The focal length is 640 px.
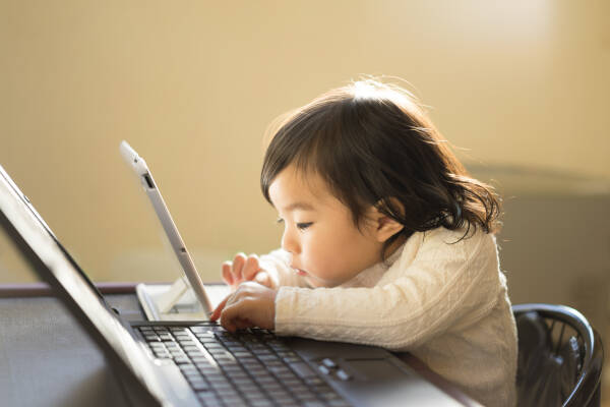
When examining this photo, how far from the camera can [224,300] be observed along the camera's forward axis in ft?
2.55

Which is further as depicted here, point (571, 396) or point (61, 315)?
point (571, 396)

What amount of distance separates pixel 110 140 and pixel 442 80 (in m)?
1.08

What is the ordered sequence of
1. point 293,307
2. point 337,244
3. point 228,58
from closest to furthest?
point 293,307 < point 337,244 < point 228,58

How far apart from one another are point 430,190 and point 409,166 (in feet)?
0.13

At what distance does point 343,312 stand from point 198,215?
1.30 meters

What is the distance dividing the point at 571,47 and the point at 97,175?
5.40ft

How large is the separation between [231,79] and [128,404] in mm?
1500

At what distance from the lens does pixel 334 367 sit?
58 cm

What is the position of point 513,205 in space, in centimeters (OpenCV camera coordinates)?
(71, 1, 217)

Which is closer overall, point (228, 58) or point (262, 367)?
point (262, 367)

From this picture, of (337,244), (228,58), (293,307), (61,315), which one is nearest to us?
(61,315)

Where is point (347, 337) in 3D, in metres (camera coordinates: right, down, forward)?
(0.04, 0.14, 0.68)

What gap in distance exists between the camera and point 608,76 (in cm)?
223

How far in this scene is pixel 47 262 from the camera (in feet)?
1.44

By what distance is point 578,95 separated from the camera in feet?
7.36

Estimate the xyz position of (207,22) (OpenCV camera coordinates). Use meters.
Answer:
(-0.28, -0.52, 1.84)

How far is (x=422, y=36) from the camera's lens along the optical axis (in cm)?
208

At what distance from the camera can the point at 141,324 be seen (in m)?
0.69

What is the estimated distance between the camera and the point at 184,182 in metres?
1.90

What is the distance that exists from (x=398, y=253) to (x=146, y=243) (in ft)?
3.92

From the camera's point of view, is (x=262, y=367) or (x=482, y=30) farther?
(x=482, y=30)

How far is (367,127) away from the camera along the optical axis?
0.81 metres
